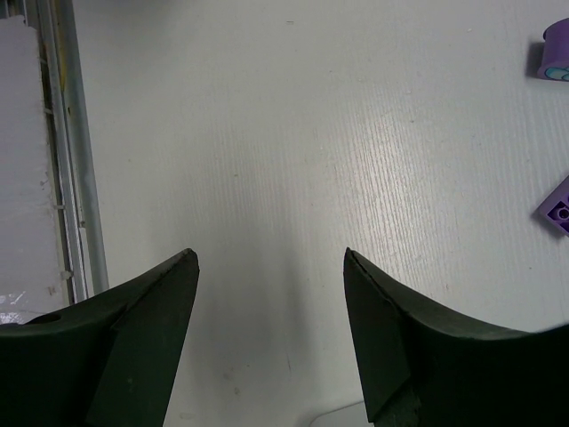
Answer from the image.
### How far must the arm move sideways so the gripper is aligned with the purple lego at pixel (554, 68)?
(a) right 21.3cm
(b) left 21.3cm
a

